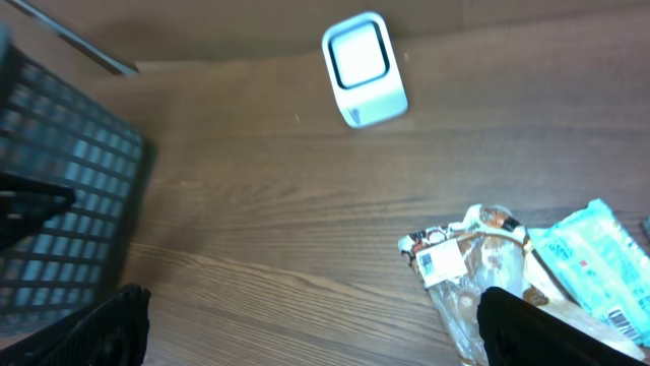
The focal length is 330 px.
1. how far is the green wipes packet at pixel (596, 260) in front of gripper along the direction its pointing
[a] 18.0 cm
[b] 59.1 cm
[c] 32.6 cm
[a]
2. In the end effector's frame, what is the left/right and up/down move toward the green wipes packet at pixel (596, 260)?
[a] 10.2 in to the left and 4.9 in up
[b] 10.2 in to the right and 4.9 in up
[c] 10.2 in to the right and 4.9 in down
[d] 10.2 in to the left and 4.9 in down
[c]
